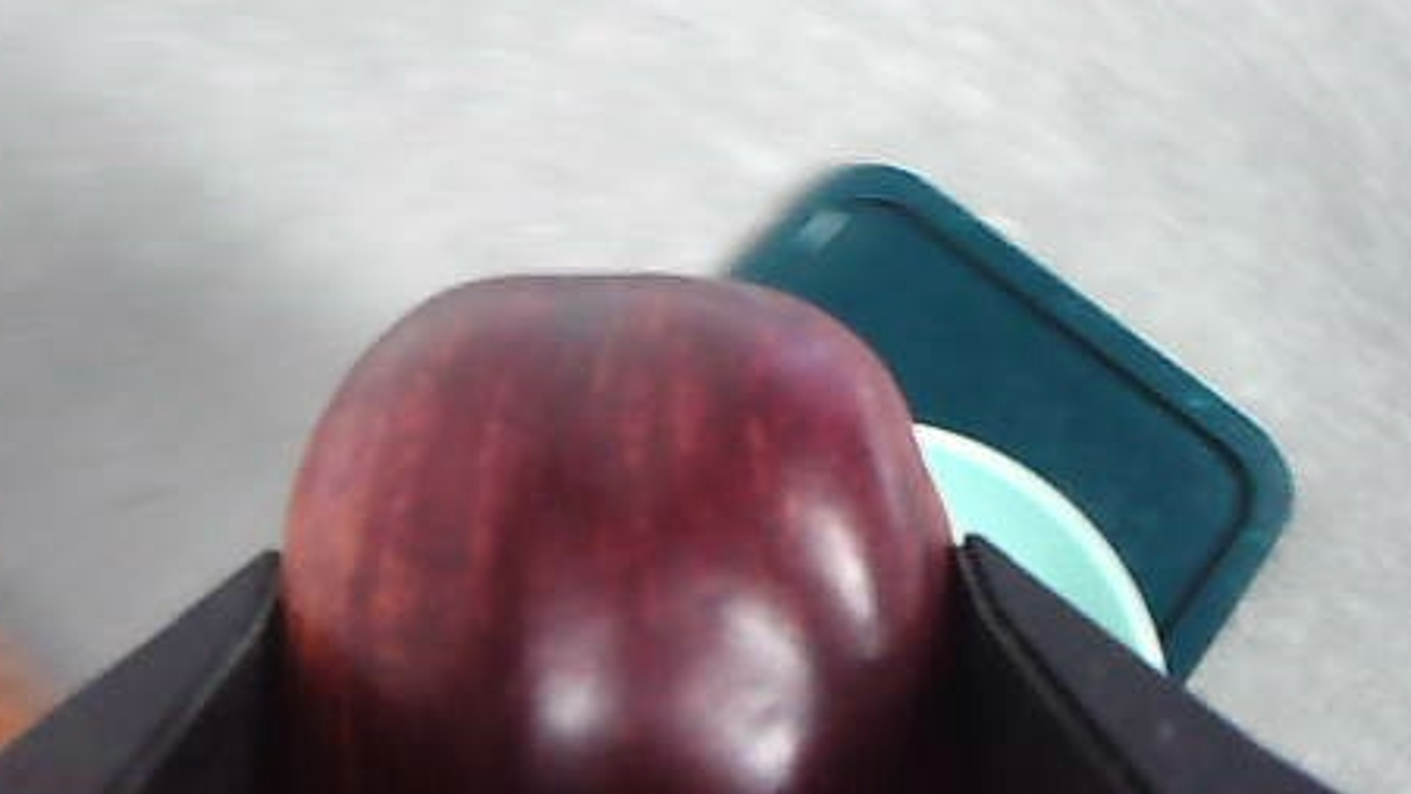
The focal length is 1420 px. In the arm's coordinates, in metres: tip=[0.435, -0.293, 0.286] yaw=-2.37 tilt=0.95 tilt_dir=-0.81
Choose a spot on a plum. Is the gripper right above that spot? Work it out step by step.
Plum: at (622, 635)
Going straight down, the gripper lands at: (640, 585)
Offset right in the image ≈ -0.002 m
Offset up in the image ≈ -0.012 m
Image right, in the arm's axes = (cos(yaw), sin(yaw)) = (cos(-2.37), sin(-2.37)) = (-0.717, -0.697)
Image up, in the arm's axes = (-sin(yaw), cos(yaw)) = (0.697, -0.717)
Move = offset right × image right + offset up × image up = -0.002 × (-0.717, -0.697) + (-0.012) × (0.697, -0.717) = (-0.007, 0.010) m
Target = tip + move = (0.435, -0.293) + (-0.007, 0.010) = (0.428, -0.283) m
Length of the move = √((-0.007)² + 0.010²) = 0.012 m
Lined up (within 0.02 m)? 0.012 < 0.02, so yes
